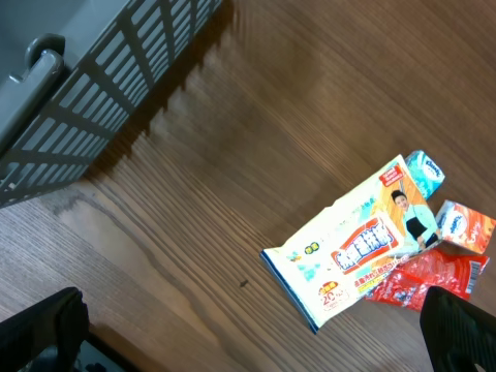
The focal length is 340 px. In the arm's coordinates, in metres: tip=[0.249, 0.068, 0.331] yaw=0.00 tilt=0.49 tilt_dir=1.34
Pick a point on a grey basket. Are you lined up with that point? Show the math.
Grey basket: pixel (21, 127)
Where the gripper would land: (221, 217)
Gap right in the image ≈ -0.114 m
Gap up in the image ≈ 0.066 m
Image right, in the arm's axes = (cos(yaw), sin(yaw)) = (cos(0.00), sin(0.00)) = (1.000, 0.000)
Image up, in the arm's axes = (-sin(yaw), cos(yaw)) = (0.000, 1.000)
Move = gap right * image right + gap up * image up = -0.114 * (1.000, 0.000) + 0.066 * (0.000, 1.000) = (-0.114, 0.066) m
Goal = tip + move = (0.249, 0.068) + (-0.114, 0.066) = (0.135, 0.134) m
Distance to move = sqrt((-0.114)^2 + 0.066^2) = 0.132 m
Lined up (within 0.02 m)? 0.132 >= 0.02, so no
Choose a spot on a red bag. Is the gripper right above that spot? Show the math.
Red bag: pixel (438, 269)
Where the gripper would land: (221, 217)
Gap right in the image ≈ 0.284 m
Gap up in the image ≈ -0.065 m
Image right, in the arm's axes = (cos(yaw), sin(yaw)) = (cos(0.00), sin(0.00)) = (1.000, 0.000)
Image up, in the arm's axes = (-sin(yaw), cos(yaw)) = (0.000, 1.000)
Move = gap right * image right + gap up * image up = 0.284 * (1.000, 0.000) + (-0.065) * (0.000, 1.000) = (0.284, -0.065) m
Goal = tip + move = (0.249, 0.068) + (0.284, -0.065) = (0.533, 0.003) m
Distance to move = sqrt(0.284^2 + (-0.065)^2) = 0.291 m
Lined up (within 0.02 m)? 0.291 >= 0.02, so no
